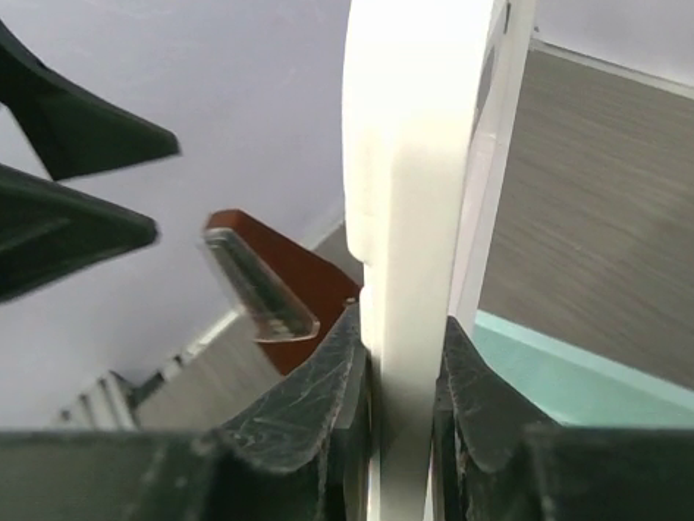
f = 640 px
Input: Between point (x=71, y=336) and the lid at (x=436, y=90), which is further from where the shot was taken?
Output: point (x=71, y=336)
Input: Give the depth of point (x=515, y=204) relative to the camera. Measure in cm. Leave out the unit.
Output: 69.8
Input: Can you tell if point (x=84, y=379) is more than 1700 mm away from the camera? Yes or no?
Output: No
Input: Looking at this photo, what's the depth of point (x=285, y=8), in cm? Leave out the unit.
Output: 73.8
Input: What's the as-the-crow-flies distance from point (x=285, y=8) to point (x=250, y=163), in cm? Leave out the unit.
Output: 19.2
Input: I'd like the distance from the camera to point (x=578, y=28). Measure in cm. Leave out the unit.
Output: 78.6
